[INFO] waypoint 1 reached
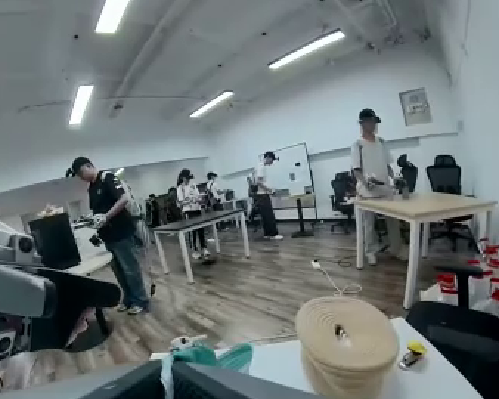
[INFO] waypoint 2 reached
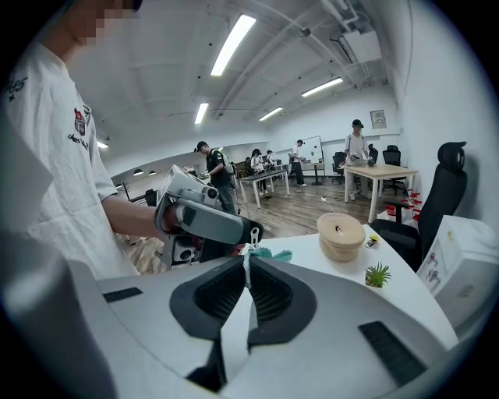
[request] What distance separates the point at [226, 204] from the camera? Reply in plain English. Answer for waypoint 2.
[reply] The point at [226, 204] has a depth from the camera of 2.49 meters.
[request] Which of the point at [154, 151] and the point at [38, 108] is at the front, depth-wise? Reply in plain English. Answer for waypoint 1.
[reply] From the camera's viewpoint, the closer of the point at [154, 151] and the point at [38, 108] is the point at [38, 108].
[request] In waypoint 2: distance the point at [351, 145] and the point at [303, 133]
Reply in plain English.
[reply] As the crow flies, the point at [351, 145] to the point at [303, 133] is 3.22 meters.
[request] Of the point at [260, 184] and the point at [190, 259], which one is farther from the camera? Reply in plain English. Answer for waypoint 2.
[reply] From the camera's viewpoint, the farther of the point at [190, 259] and the point at [260, 184] is the point at [260, 184].
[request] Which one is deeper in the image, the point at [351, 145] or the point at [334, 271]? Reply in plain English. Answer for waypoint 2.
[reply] Of the point at [334, 271] and the point at [351, 145], the camera is farther from the point at [351, 145].
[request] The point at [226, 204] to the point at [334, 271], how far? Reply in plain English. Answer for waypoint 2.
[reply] A straight line from the point at [226, 204] to the point at [334, 271] would be 2.33 meters long.
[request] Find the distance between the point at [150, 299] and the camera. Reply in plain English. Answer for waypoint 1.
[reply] The depth of the point at [150, 299] is 2.30 meters.
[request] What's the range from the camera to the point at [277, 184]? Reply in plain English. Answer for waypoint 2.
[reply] The camera sees the point at [277, 184] at a depth of 4.95 meters.
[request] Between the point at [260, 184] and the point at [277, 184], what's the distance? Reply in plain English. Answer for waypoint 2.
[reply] The direct distance between the point at [260, 184] and the point at [277, 184] works out to 1.08 meters.
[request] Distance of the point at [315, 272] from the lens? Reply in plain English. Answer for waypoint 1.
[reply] Along the camera's viewing axis, the point at [315, 272] is 2.67 meters out.
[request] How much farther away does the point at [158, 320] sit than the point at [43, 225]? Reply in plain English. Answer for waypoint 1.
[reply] The difference in camera distance, the point at [158, 320] minus the point at [43, 225], is 0.57 meters.
